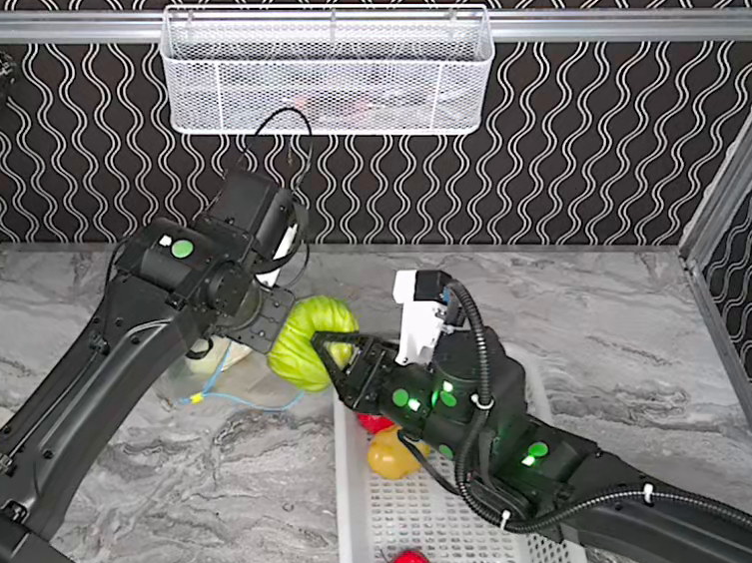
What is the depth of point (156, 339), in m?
0.512
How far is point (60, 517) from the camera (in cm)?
48.7
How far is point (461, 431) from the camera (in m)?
0.599
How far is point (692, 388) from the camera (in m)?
1.060
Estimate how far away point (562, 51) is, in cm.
101.2
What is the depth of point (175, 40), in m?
0.941
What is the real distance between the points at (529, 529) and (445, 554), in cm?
35.0
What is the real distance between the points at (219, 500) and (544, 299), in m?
0.596
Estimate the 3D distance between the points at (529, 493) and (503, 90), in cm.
67.8
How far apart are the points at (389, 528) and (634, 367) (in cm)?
44.9
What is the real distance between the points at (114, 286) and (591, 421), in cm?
74.7
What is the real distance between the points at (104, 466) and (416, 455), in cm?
48.7
